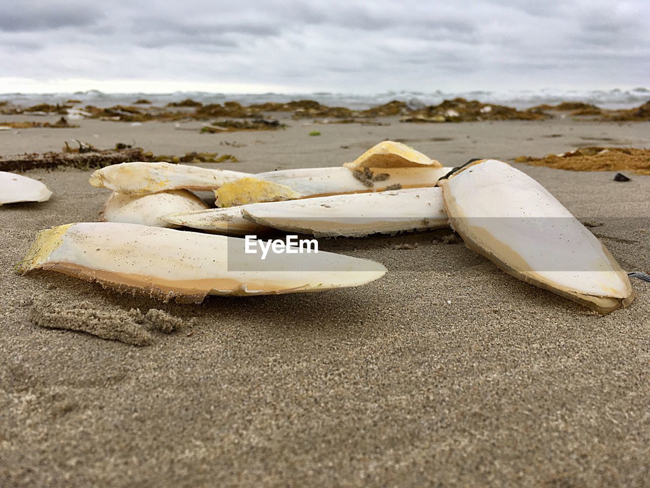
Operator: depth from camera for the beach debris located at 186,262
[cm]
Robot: 30.0 cm
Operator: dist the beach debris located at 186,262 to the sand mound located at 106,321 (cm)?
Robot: 4.4 cm
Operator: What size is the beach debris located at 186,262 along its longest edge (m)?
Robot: 0.158 m
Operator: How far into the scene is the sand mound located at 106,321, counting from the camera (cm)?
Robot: 27.7 cm
